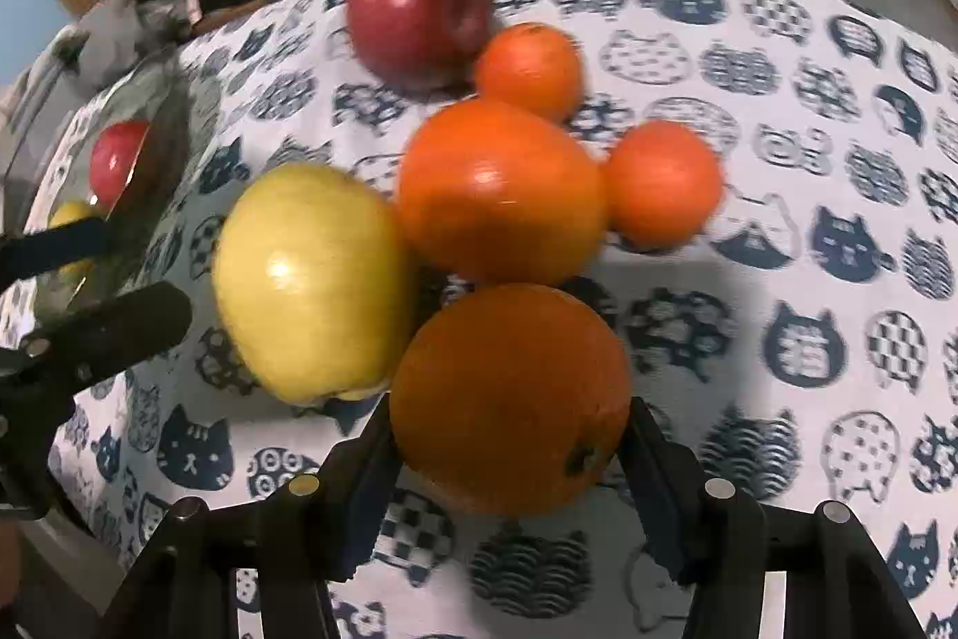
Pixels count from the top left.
- Width of the large orange at pixel x=501, y=196 please. (in centimetres) Roughly is fine.
- Best guess: 6cm.
- Need depth of the red apple at pixel x=420, y=3 from the camera. (in centimetres) Roughly is fine.
- Estimated at 13cm.
- Which has more distance from the camera: the cloth at pixel x=864, y=333 or the large orange at pixel x=501, y=196?
- The cloth, it's more distant.
